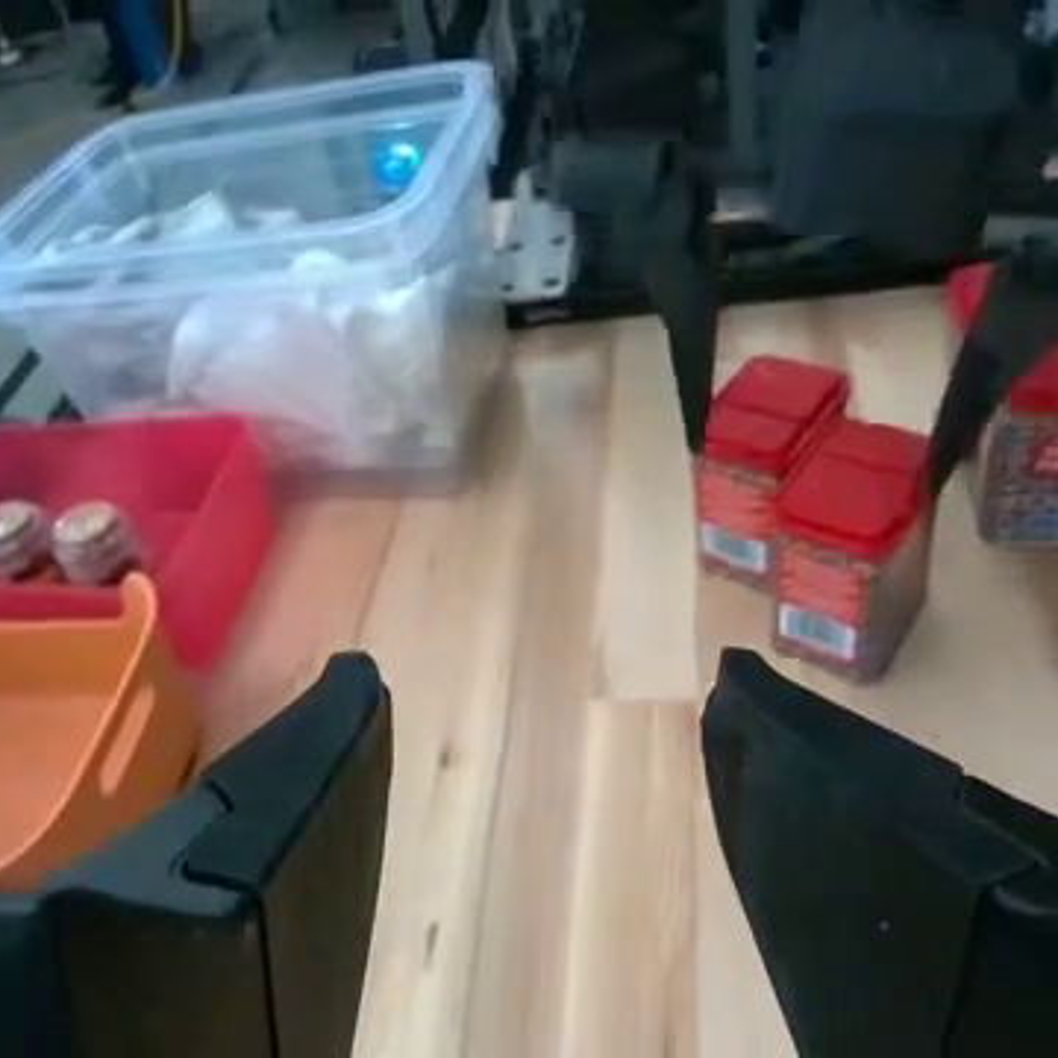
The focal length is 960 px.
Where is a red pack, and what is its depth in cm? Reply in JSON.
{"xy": [777, 409], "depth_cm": 39.2}
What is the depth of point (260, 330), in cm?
47.3
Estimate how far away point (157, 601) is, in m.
0.421
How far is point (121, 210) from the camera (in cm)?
58.2
